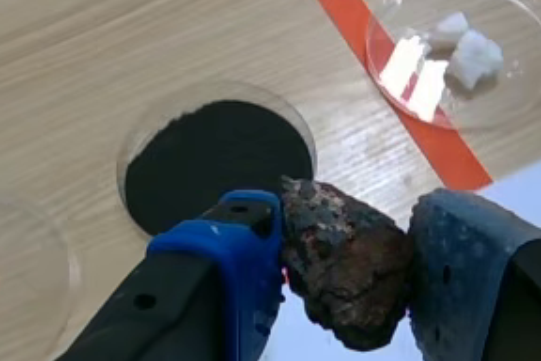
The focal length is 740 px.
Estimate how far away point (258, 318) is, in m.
0.132
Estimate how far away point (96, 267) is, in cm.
31.8
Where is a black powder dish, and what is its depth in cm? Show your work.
Location: (247, 140)
Edge pixels: (120, 187), (306, 125)
Apparent size = sqrt((306 - 120)**2 + (187 - 125)**2) = 196 px
Physical size ~ 9.0 cm
Distance = focal length * physical size / apparent size = 740 * 9.0 / 196 = 34.0 cm
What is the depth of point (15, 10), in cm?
38.7
